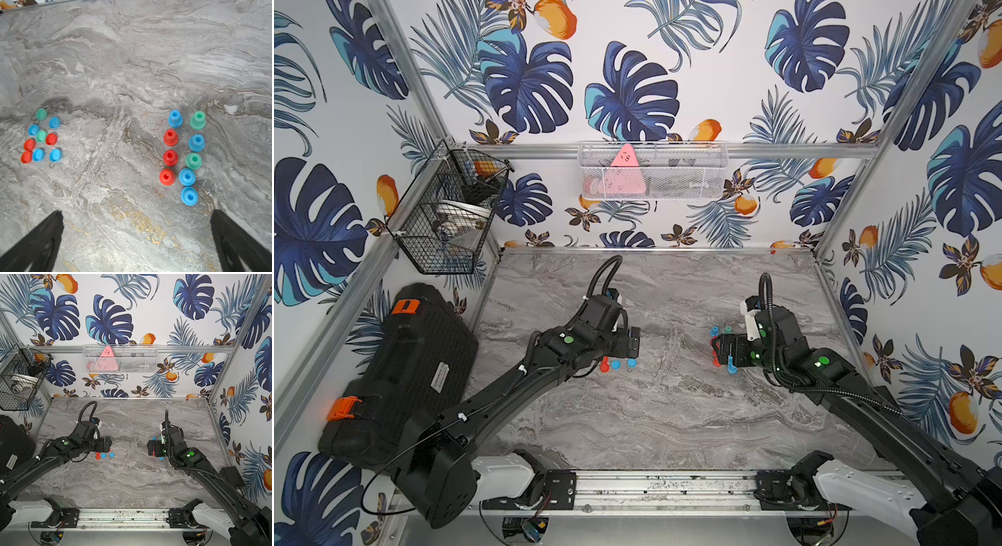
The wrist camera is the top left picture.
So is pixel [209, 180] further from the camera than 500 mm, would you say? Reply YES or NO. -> NO
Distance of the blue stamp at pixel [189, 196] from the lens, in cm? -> 22.6
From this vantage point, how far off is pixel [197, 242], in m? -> 0.232
